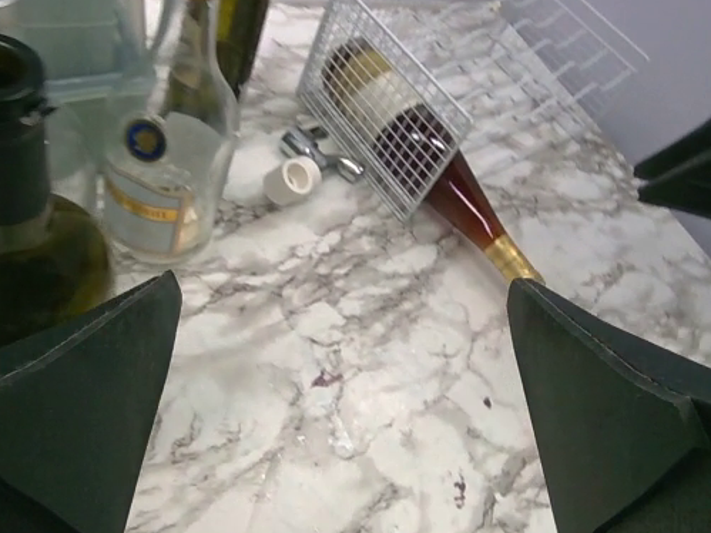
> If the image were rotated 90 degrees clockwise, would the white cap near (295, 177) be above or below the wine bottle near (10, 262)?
Below.
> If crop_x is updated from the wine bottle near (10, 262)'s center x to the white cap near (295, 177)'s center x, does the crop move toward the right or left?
Right.
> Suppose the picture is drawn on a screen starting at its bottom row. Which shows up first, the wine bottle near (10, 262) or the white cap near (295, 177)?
The wine bottle.
